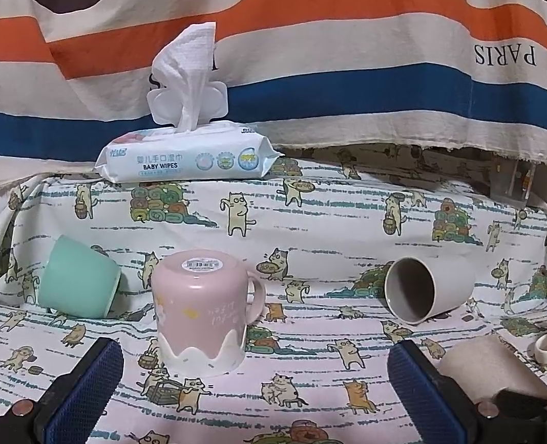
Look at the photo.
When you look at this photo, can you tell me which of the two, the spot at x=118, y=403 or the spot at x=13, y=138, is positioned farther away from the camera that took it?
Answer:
The spot at x=13, y=138
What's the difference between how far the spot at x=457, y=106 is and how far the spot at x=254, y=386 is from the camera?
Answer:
Roughly 11.7cm
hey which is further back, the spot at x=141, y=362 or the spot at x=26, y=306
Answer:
The spot at x=26, y=306
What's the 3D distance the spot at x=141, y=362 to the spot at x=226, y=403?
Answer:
Roughly 9.3cm
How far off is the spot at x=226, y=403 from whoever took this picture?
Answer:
Roughly 21.4cm
